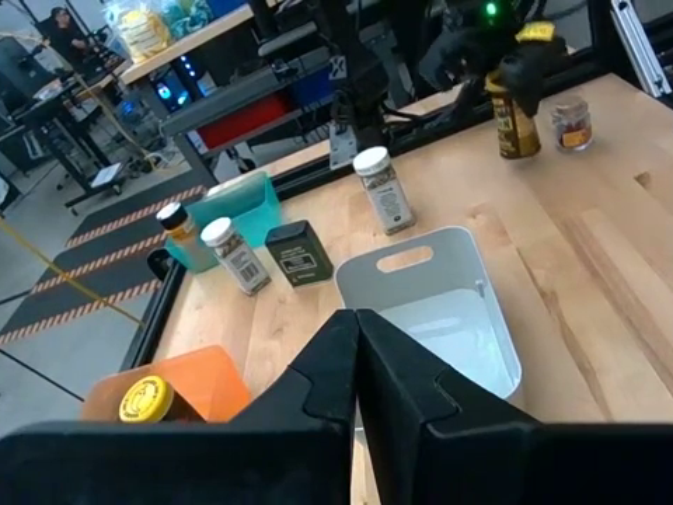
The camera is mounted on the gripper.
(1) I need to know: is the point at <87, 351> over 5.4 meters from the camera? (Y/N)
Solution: N.
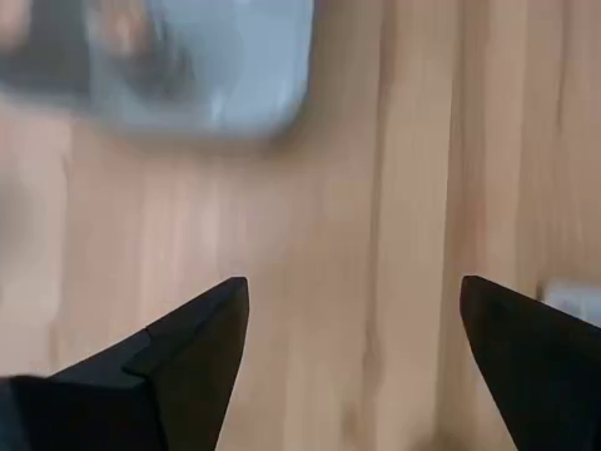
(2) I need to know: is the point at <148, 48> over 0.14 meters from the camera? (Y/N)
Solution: Y.
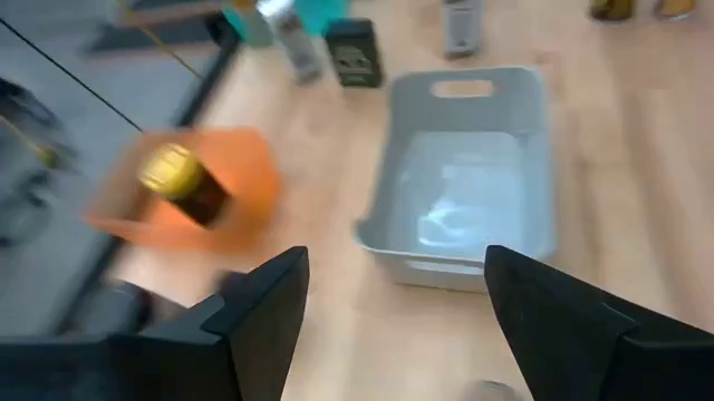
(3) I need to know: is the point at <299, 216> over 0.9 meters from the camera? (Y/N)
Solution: N.
